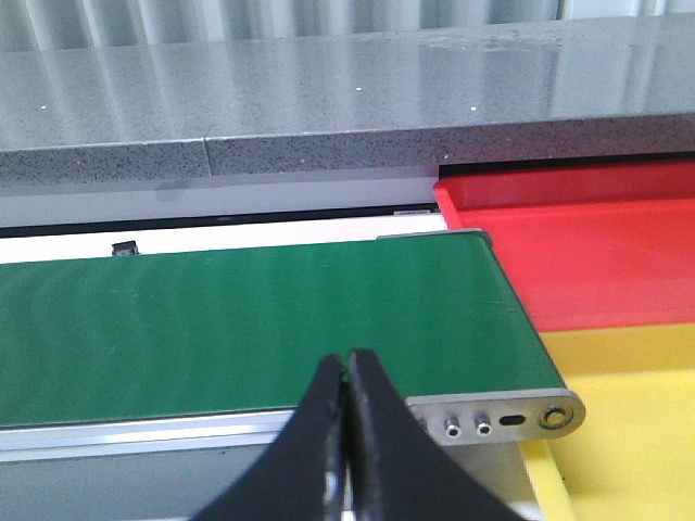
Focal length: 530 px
<question>Does the red tray at column 594, row 241 lie left or right of the jaws? Use a full sentence.</question>
<answer>Aligning the TCP with the red tray at column 594, row 241 requires a shift to the right.</answer>
<question>How much does the wrist need to advance for the fingertips to be even with the yellow tray at column 626, row 467? Use a full sentence.</question>
<answer>Depth-wise, along the approach, the yellow tray at column 626, row 467 lies in front of the fingers by 12.6 cm.</answer>
<question>Tell me the horizontal and vertical moves to align the end effector with the yellow tray at column 626, row 467. Use a full sentence.</question>
<answer>The gripper is lined up with the yellow tray at column 626, row 467 once it moves 14.2 cm to the right and 13.4 cm down.</answer>
<question>How far past the fingertips, in the pointing direction, is the red tray at column 594, row 241? Use a full sentence.</question>
<answer>Counting only the direction the gripper points, the red tray at column 594, row 241 is ahead of the jaw tips by 35.7 cm.</answer>
